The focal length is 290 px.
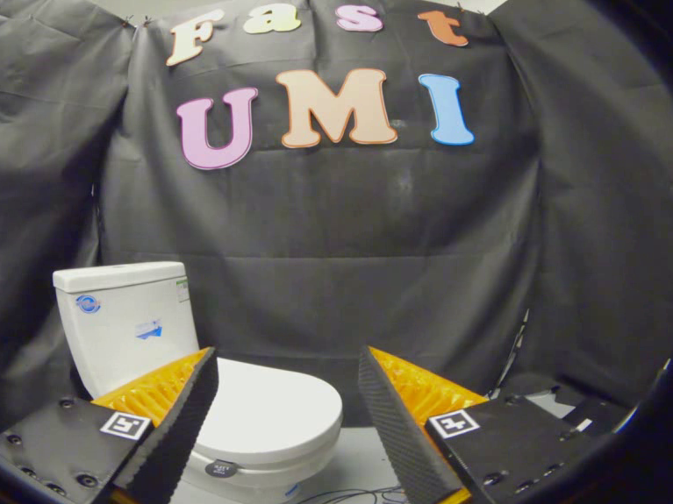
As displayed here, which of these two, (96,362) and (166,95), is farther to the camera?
(166,95)

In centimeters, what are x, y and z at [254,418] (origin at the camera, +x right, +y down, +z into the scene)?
(-12.9, 33.3, 40.2)

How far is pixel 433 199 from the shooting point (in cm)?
81.2

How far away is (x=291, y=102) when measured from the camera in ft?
2.487

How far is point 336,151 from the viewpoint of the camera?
79.3 cm

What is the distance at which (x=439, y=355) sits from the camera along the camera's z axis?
0.840m

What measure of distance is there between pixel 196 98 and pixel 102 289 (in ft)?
2.616

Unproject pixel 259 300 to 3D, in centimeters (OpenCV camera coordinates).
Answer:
(-23.0, 16.9, 83.6)

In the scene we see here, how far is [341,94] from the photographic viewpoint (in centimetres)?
75.5

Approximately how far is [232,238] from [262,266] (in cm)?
13.7

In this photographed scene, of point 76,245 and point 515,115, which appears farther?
point 515,115

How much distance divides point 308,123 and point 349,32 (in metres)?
0.485

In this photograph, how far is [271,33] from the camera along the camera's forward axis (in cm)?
73.2

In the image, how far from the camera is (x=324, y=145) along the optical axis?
0.787 meters

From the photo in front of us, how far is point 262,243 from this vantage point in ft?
2.720

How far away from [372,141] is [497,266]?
592 millimetres
